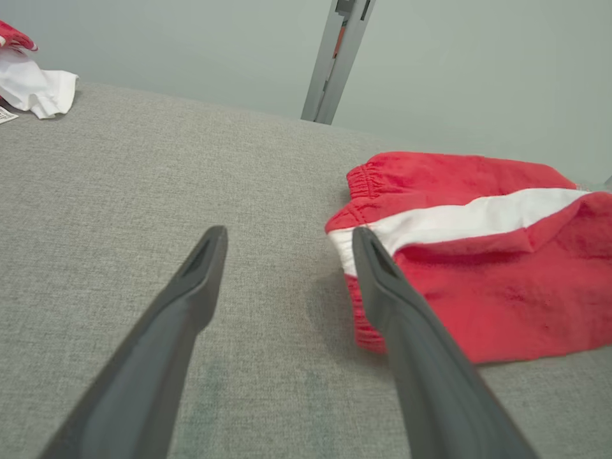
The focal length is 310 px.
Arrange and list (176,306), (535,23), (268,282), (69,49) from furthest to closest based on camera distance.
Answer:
(535,23), (69,49), (268,282), (176,306)

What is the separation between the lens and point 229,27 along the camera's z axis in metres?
0.548

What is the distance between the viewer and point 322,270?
7.96 inches

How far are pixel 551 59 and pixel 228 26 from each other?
70.9 cm

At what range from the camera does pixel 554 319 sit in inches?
8.48

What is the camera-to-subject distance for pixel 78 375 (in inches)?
4.93

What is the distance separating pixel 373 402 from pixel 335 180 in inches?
7.26

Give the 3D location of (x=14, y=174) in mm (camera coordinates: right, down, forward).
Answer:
(-197, -37, 188)

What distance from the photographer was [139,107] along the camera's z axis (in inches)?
11.95

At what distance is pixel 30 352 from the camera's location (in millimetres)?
124

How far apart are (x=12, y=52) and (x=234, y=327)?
311mm

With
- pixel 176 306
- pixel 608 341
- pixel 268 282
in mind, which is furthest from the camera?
pixel 608 341

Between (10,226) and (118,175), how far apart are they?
0.073 metres

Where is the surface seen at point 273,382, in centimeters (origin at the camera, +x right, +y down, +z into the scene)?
(-1.6, 7.3, 14.8)

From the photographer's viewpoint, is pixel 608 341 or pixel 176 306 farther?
pixel 608 341

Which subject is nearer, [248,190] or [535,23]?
[248,190]

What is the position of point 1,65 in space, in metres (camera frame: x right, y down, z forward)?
(-0.253, -0.137, 0.224)

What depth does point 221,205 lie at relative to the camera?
0.219m

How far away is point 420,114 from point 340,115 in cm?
19.3

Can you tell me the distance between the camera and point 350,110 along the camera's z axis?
0.705m

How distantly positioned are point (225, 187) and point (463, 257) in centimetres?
17.0

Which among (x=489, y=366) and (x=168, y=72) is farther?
(x=168, y=72)

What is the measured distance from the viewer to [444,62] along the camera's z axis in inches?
26.13
